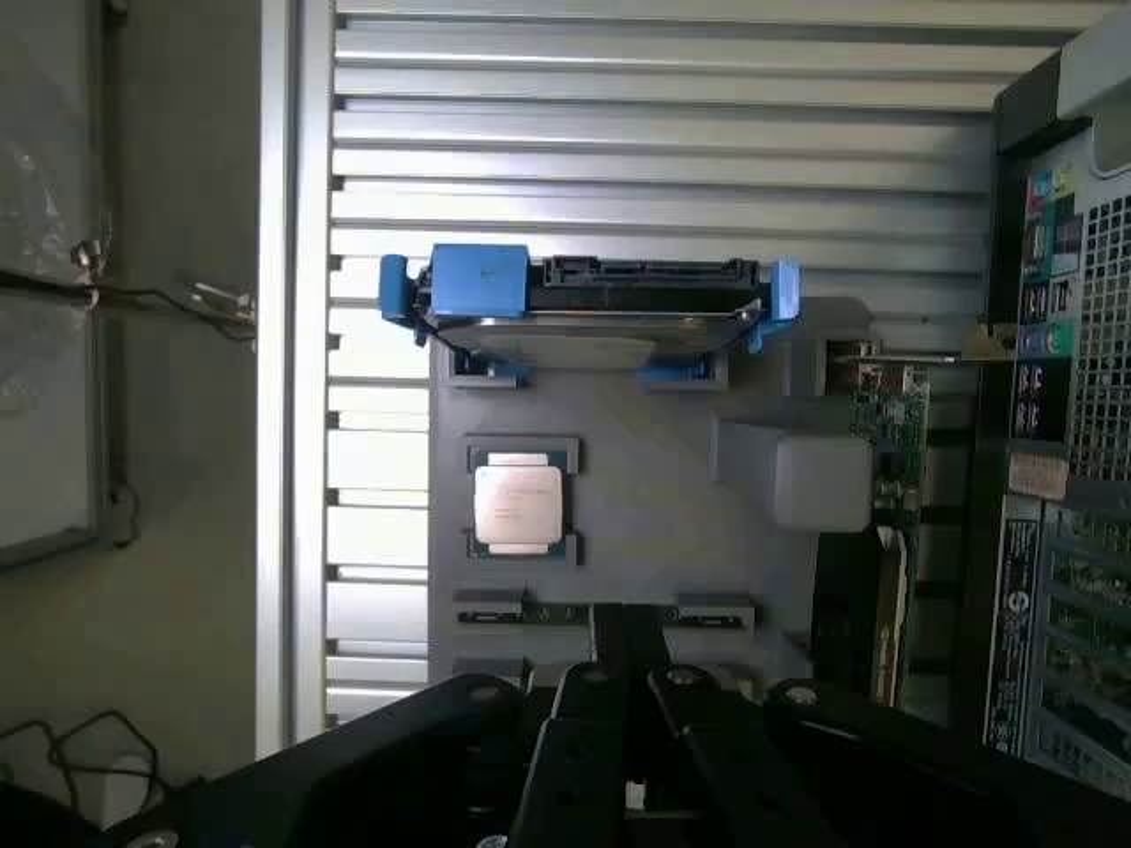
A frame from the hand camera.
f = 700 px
The small square silvery cpu has a depth from the camera of 33.4 centimeters.
The small square silvery cpu measures 4.2 centimeters across.
